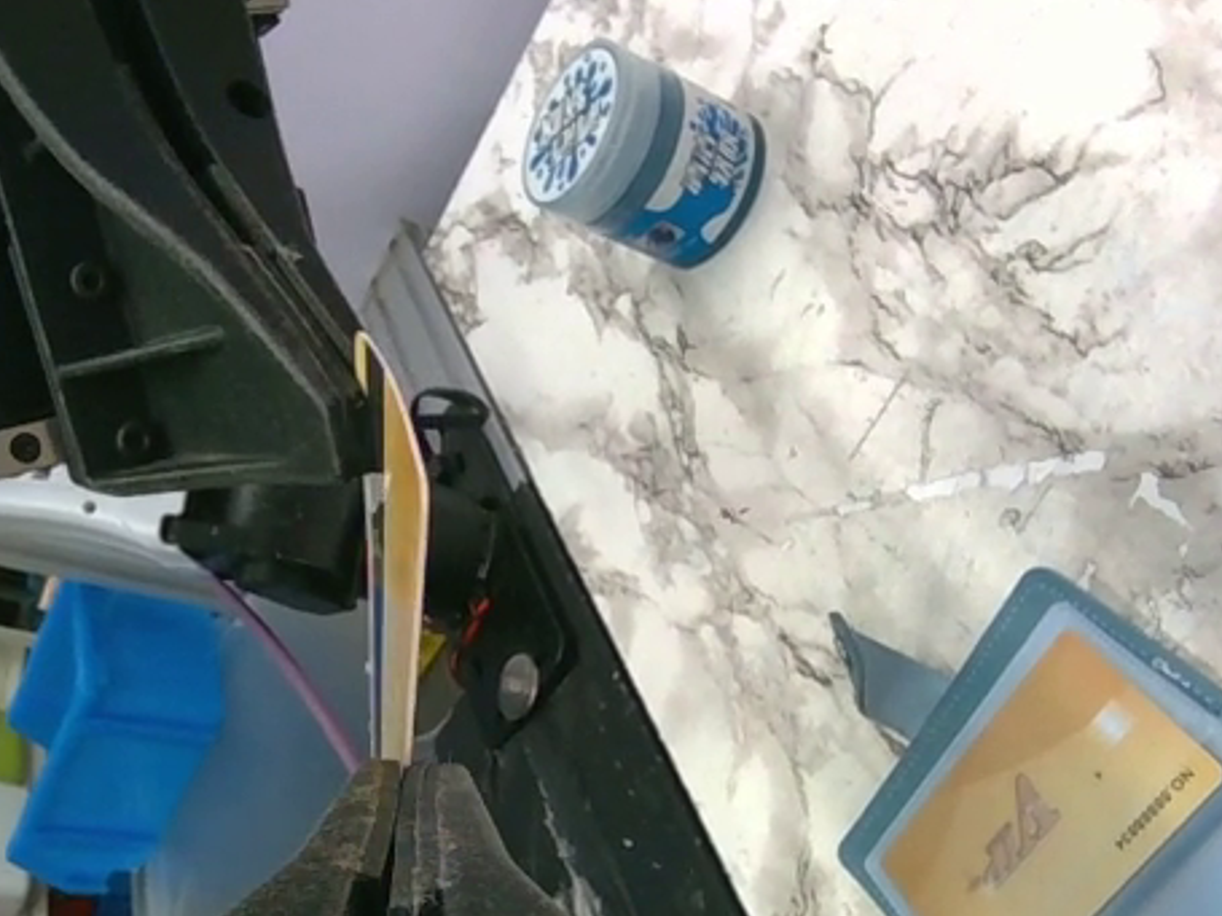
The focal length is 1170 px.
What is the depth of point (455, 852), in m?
0.107
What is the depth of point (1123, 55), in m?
0.318
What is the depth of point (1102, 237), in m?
0.313
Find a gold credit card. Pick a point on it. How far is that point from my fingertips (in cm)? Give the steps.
Where the fingertips would meet: at (411, 777), depth ~ 14.9 cm
Gold credit card: at (1078, 785), depth ~ 27.9 cm
Forward = object depth - fingertip depth = 27.9 - 14.9 = 13.0 cm
Right of the fingertips ~ 15.4 cm
Down from the fingertips ~ 1.8 cm
Distance = sqrt(forward**2 + right**2 + down**2) = sqrt(13.0**2 + 15.4**2 + 1.8**2) = 20.2 cm
